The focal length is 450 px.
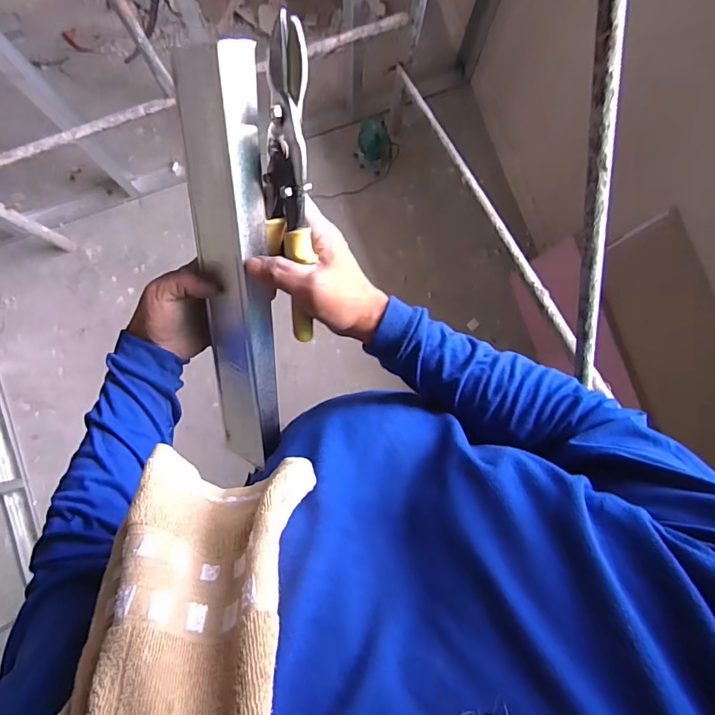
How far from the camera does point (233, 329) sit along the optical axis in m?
0.441

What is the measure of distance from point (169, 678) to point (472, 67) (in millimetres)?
1622

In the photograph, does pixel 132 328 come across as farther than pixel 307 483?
Yes

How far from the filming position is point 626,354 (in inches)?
45.00

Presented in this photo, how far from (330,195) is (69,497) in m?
1.282

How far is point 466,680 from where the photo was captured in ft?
0.622

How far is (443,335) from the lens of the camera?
401 mm

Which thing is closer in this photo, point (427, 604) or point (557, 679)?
point (557, 679)

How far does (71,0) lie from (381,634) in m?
2.031

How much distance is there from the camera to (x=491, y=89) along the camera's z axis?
135.6cm

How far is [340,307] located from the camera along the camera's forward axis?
37.8 centimetres

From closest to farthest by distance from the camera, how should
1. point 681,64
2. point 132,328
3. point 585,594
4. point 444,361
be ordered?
point 585,594
point 444,361
point 132,328
point 681,64

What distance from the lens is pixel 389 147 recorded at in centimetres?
136.9

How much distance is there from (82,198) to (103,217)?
4.33 inches

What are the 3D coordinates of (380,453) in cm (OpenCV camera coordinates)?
(1.8, 7.7, 35.6)

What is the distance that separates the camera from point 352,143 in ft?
4.548

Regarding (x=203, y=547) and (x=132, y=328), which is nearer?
(x=203, y=547)

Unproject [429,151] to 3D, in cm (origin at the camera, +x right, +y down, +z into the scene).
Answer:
(22.3, -63.9, 142.1)

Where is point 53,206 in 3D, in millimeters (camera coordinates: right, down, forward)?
(-1013, -501, 1474)

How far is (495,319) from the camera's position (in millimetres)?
1412

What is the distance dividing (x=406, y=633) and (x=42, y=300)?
160.7 centimetres

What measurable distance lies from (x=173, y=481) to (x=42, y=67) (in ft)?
5.956

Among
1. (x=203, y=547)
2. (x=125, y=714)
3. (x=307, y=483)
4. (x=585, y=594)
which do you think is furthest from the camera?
(x=307, y=483)
